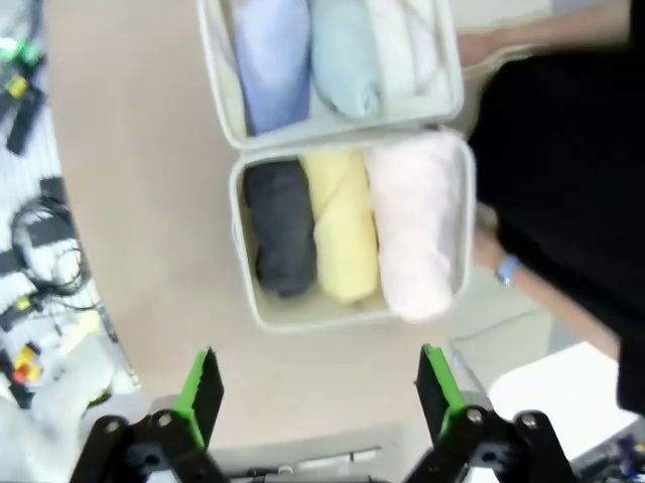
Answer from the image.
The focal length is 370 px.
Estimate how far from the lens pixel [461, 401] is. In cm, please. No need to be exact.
10 centimeters
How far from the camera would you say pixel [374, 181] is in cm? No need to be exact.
40 centimeters
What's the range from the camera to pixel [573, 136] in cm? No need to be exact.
34 centimeters
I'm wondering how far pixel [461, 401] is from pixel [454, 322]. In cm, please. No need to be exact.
64 centimeters
